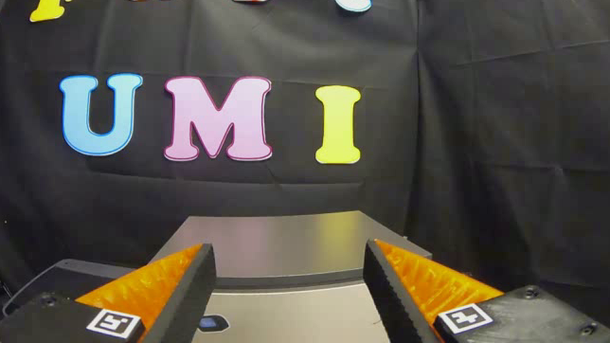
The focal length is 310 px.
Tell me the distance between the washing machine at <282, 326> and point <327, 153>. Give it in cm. The straight-line distance between the washing machine at <282, 326> and point <327, 153> is 73.2 cm.
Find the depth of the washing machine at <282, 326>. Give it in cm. The washing machine at <282, 326> appears at a camera distance of 38.8 cm.
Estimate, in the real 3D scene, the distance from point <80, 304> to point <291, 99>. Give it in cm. The distance from point <80, 304> to point <291, 99> is 98.7 cm.
